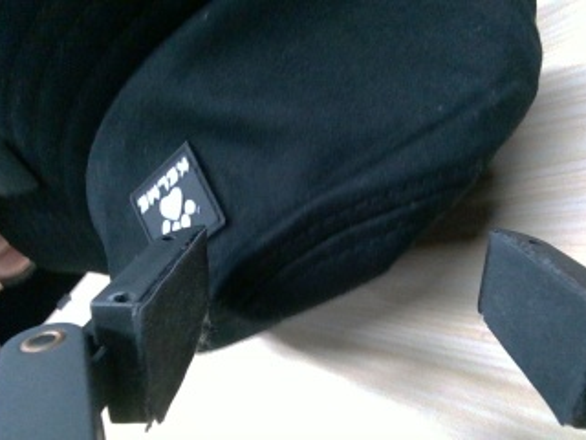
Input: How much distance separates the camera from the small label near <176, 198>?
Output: About 13.9 cm.
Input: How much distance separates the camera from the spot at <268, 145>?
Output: About 12.8 cm.
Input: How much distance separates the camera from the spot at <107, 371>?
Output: About 6.5 cm.
